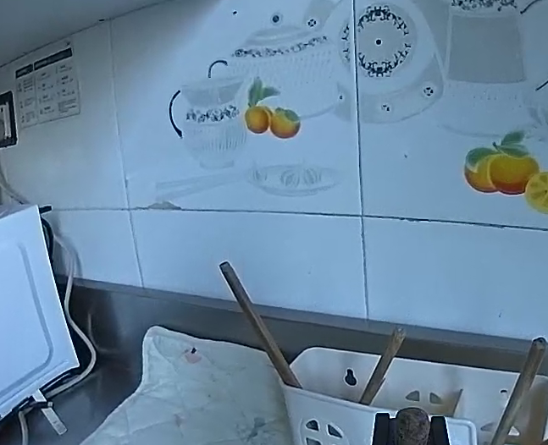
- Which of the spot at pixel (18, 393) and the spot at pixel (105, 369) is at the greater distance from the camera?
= spot at pixel (105, 369)
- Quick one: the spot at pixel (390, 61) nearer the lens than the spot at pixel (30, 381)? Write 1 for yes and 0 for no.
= 1
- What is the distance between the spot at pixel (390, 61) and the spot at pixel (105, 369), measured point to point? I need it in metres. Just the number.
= 0.583
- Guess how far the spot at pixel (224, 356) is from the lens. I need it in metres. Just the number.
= 0.591
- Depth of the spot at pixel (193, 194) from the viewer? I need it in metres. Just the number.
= 0.602
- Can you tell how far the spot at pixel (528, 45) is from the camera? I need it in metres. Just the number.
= 0.372
